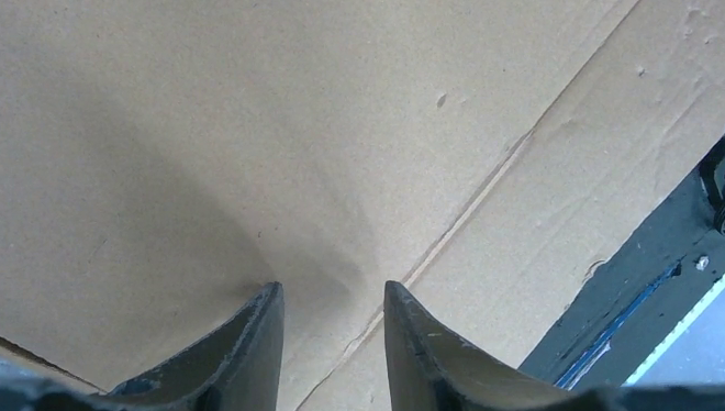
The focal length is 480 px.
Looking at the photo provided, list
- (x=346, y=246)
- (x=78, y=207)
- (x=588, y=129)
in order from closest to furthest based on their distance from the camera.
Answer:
(x=78, y=207)
(x=346, y=246)
(x=588, y=129)

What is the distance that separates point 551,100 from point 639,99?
0.140 ft

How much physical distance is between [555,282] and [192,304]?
0.146 metres

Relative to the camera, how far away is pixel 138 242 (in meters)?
0.135

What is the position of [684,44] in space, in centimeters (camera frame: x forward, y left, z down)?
(19.3, -12.5, -6.2)

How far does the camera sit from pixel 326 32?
5.56 inches

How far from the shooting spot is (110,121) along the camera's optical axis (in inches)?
4.91

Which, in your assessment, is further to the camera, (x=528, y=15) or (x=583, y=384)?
(x=583, y=384)

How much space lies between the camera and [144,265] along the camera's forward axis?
0.137 m

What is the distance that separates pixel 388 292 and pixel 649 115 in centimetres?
14.0

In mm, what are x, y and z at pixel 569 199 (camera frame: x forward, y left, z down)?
(193, -82, -2)

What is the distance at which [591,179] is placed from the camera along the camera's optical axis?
0.641ft

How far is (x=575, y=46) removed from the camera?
177mm

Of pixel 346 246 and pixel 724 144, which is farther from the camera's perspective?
pixel 724 144

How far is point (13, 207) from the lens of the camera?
0.121 metres

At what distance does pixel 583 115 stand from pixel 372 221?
0.304 feet

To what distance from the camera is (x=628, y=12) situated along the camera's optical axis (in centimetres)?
18.1

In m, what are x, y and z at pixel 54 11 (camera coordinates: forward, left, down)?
(0.114, 0.076, -0.048)

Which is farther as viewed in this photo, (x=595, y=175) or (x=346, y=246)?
(x=595, y=175)

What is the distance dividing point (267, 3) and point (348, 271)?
87 millimetres

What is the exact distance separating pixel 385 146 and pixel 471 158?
3.4 centimetres

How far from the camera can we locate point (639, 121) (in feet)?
0.647

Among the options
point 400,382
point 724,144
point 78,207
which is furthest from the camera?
point 724,144
